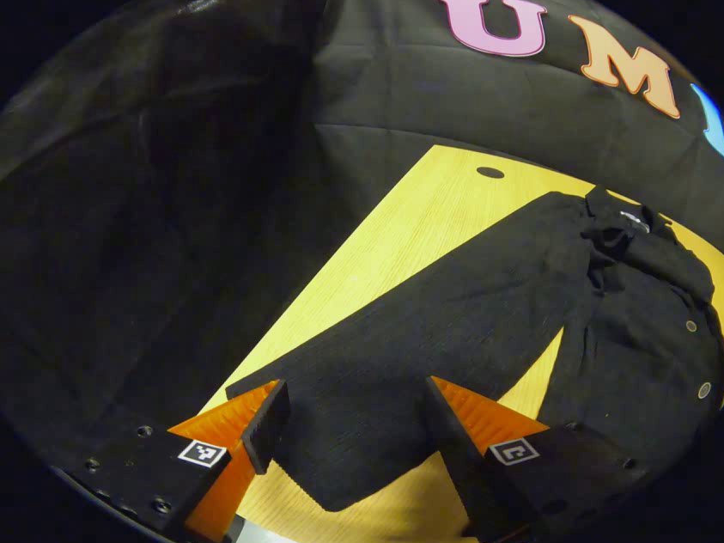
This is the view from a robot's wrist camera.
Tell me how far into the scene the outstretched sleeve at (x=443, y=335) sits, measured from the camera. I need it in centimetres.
Looks like 17.8 cm.
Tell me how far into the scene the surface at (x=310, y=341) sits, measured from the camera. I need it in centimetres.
Looks like 18.0 cm.
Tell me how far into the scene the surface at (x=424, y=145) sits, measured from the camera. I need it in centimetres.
Looks like 68.5 cm.
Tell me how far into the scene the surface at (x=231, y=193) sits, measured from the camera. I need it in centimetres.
Looks like 46.1 cm.
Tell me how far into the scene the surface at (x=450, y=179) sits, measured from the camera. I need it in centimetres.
Looks like 38.6 cm.
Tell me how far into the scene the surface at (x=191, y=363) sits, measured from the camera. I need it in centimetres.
Looks like 38.8 cm.
